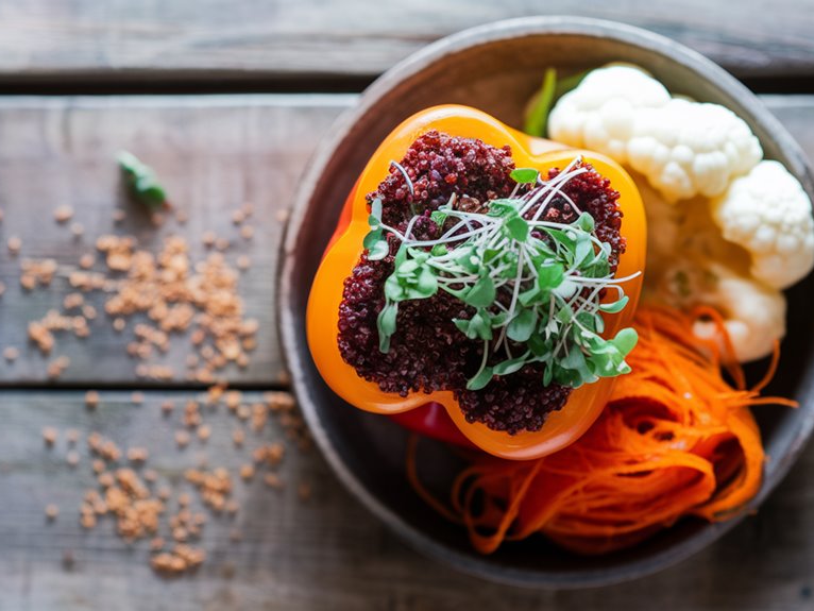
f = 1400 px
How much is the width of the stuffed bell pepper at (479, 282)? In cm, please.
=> 8.3 centimetres
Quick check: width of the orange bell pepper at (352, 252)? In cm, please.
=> 8.7 centimetres
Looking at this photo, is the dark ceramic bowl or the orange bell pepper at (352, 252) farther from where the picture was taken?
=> The dark ceramic bowl
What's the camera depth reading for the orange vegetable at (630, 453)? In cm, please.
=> 40.7 centimetres
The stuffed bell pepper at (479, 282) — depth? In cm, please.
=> 34.9 centimetres
